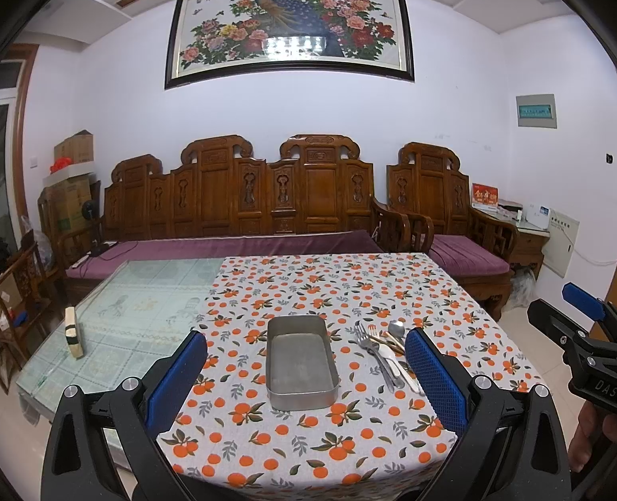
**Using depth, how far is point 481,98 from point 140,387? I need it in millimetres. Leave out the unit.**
2401

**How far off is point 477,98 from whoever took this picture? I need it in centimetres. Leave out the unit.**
136.8

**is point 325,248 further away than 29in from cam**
yes

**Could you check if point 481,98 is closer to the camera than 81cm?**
no

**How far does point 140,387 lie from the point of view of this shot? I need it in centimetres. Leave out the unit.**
6.0

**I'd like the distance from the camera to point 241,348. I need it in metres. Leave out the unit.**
0.493

